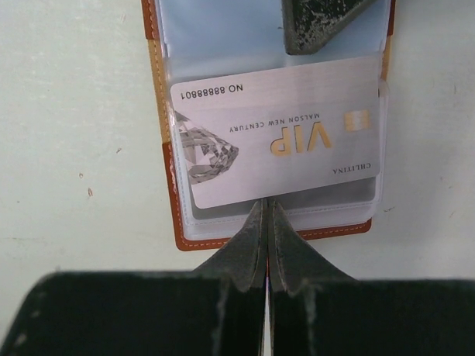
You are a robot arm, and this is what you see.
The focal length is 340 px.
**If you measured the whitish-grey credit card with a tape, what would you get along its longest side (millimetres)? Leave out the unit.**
87

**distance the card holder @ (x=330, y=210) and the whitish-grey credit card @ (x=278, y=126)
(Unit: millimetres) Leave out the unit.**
50

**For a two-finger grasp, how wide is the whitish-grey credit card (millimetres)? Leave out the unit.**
54

